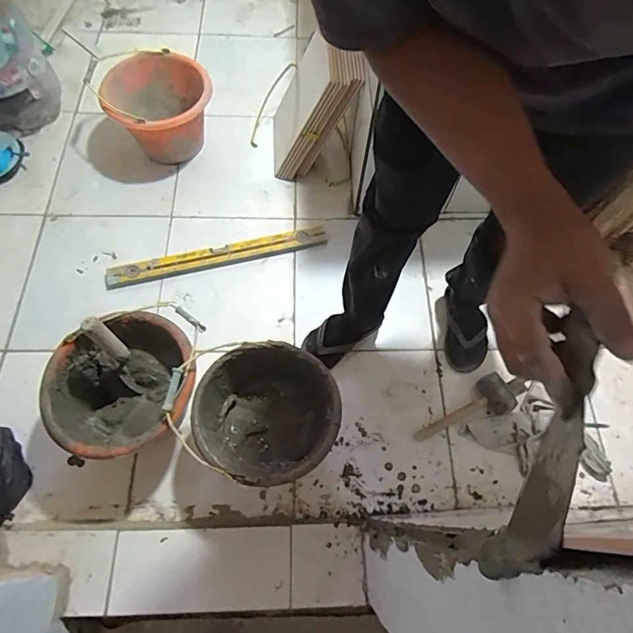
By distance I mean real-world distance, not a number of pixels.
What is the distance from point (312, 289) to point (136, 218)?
55.5 cm

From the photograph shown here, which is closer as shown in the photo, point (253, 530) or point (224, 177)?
point (253, 530)

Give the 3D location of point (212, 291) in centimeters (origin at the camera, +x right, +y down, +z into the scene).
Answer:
(-27.6, -6.7, 116.2)

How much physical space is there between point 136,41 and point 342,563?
1.815 m

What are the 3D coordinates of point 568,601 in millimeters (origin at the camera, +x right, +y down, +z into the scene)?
(110, 124, 190)

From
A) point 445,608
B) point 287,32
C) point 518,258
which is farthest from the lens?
point 287,32

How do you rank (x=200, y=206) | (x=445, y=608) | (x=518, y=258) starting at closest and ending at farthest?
(x=518, y=258) → (x=445, y=608) → (x=200, y=206)

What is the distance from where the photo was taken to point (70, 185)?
4.219 feet

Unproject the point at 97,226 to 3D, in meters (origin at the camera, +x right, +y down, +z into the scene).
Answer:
(-0.623, -0.256, 1.244)

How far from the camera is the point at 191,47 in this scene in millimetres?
1576

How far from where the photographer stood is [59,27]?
1.607m

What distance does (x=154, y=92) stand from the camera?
1248 mm

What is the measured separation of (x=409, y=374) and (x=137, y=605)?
2.431 ft

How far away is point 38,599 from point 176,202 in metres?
0.985

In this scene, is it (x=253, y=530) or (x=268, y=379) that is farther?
(x=268, y=379)

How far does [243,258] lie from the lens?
120.4cm

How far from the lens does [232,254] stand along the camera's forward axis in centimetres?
119.9

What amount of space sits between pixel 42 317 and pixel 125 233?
30.7cm

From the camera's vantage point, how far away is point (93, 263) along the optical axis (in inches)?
47.02

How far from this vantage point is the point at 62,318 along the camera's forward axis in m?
1.137

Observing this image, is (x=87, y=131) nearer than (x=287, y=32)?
Yes

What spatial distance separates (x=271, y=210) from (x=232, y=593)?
0.958m

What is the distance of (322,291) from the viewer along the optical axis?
1.164m
